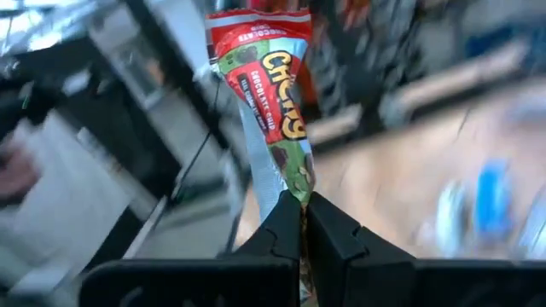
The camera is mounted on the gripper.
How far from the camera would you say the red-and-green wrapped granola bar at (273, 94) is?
11.0 cm
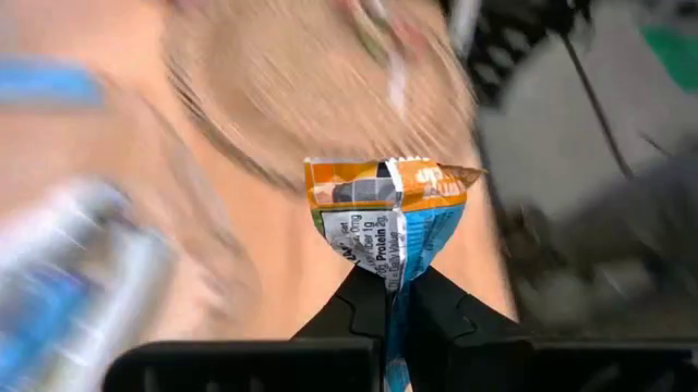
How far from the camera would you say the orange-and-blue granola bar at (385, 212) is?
7.6 cm
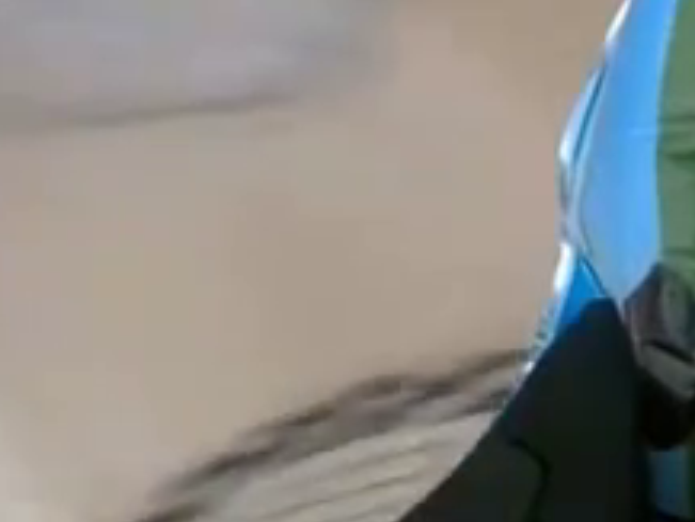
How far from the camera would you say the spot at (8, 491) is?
31.4 cm
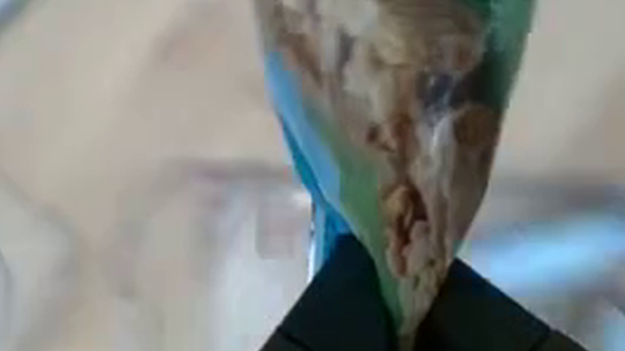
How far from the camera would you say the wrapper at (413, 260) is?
8.4 cm
